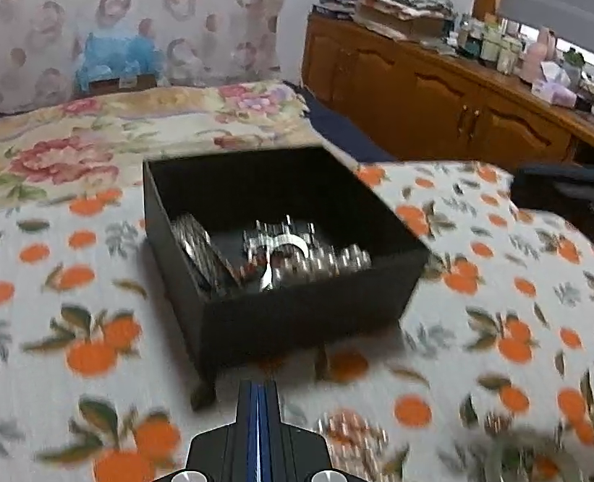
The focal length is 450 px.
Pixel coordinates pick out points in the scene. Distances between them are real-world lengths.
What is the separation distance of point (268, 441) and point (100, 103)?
54.21 inches

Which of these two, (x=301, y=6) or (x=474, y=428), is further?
(x=301, y=6)

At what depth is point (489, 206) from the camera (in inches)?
16.48

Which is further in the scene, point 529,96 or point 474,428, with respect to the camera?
point 529,96

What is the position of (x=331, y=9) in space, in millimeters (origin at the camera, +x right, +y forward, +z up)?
(194, 2068, 1196)

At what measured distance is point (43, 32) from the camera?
1.574m

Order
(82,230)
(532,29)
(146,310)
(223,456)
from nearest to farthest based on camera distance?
1. (223,456)
2. (146,310)
3. (82,230)
4. (532,29)

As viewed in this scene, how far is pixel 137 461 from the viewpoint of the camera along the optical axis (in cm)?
16.7

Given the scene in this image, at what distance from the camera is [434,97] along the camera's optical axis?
160.5 cm

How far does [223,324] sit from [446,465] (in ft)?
0.425

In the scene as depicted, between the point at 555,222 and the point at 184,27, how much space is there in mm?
1940

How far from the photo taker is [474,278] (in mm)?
317

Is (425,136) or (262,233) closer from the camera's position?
(262,233)

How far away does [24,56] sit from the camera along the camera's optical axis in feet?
5.177

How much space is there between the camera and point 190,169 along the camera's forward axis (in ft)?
0.907

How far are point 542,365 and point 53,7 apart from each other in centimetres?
208.1

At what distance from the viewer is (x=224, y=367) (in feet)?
0.694

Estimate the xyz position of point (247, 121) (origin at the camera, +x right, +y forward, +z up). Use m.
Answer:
(-0.143, 1.285, 0.358)

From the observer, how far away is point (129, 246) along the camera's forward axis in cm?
28.0

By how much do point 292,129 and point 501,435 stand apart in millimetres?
1153

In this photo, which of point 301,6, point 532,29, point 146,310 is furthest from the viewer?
point 301,6

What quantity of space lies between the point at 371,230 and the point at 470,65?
158.3 centimetres

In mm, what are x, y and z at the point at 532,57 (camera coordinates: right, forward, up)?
(894, 1414, 707)
